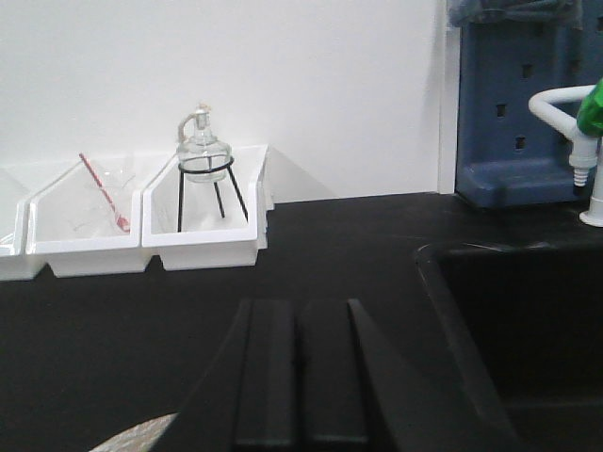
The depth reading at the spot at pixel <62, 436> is 41.9 centimeters.
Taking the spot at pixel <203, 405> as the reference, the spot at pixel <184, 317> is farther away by 48.4 centimeters.
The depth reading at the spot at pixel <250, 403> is 7.5 centimeters.
